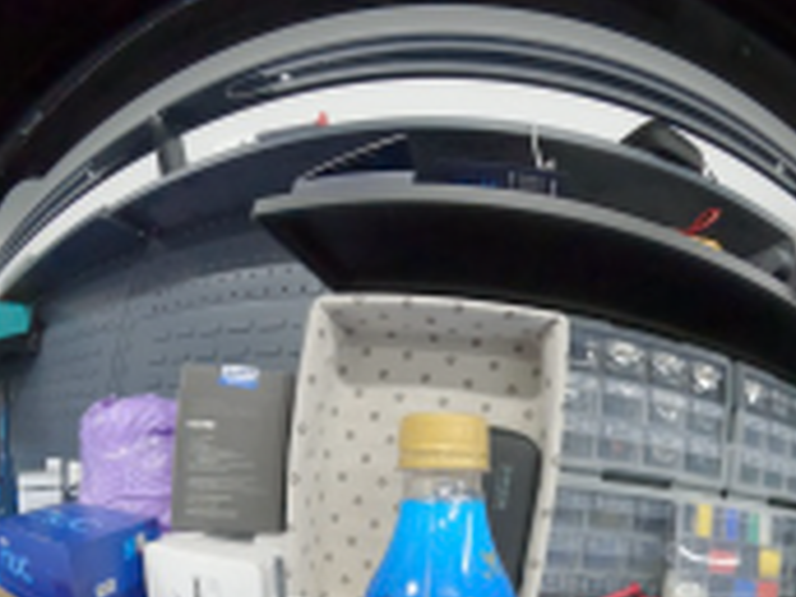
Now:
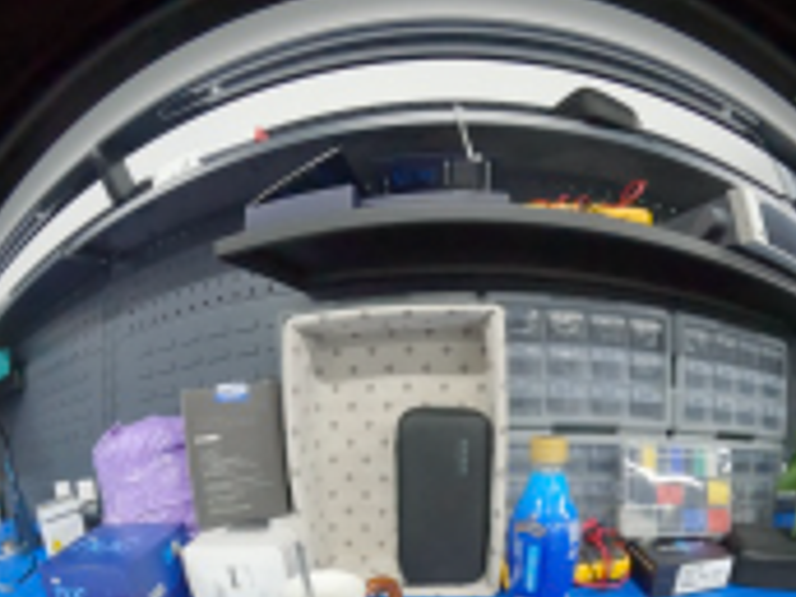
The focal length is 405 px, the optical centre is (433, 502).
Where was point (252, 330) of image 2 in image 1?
[277, 330]
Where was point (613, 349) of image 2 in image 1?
[673, 393]
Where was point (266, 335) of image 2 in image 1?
[291, 336]
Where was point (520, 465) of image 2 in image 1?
[561, 513]
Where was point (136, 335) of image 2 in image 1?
[156, 318]
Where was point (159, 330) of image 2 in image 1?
[181, 316]
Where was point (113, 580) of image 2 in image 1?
[56, 557]
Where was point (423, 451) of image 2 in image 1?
hidden
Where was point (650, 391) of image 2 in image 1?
[707, 444]
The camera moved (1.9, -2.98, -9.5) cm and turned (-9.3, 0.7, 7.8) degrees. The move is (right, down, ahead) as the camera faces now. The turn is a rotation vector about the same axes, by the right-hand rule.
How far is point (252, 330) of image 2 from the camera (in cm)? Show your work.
Match in image 1: (277, 330)
Lens distortion: too large to triangulate
Depth ≈ 65.7 cm
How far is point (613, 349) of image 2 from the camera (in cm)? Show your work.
Match in image 1: (673, 393)
Lens distortion: too large to triangulate
Depth ≈ 49.7 cm
